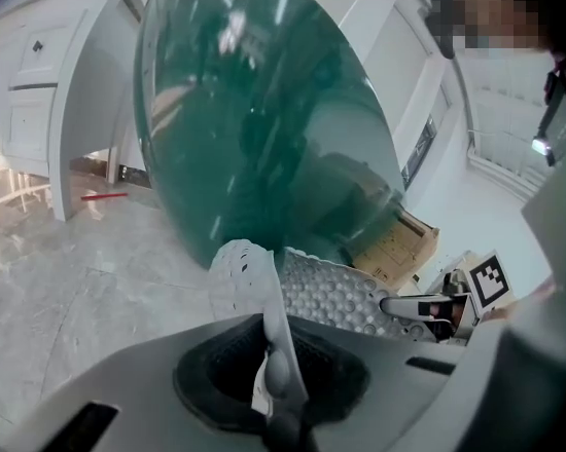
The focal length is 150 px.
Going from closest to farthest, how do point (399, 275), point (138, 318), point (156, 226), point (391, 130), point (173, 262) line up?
point (138, 318) → point (173, 262) → point (156, 226) → point (399, 275) → point (391, 130)

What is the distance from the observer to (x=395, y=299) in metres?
0.197

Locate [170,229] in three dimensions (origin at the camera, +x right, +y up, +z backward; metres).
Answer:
(-0.461, -0.007, -0.547)

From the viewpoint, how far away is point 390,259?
32.06 inches

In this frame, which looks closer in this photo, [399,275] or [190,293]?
[190,293]

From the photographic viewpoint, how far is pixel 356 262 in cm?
97.9

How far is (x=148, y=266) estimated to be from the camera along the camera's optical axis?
1.172 ft

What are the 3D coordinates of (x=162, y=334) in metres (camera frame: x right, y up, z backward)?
(-0.262, -0.236, -0.234)

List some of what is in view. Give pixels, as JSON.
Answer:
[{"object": "white cabinet", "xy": [30, 100]}]

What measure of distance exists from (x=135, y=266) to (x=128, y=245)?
107 mm

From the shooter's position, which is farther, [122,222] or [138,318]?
[122,222]

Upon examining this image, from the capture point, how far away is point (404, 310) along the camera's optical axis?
179 millimetres

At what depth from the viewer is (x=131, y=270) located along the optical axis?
0.311 metres

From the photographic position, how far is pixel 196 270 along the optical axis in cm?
44.6

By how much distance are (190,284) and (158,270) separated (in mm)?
108

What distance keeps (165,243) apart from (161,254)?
60mm

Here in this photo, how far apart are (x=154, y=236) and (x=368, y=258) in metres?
1.126

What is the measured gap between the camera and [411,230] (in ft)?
2.452
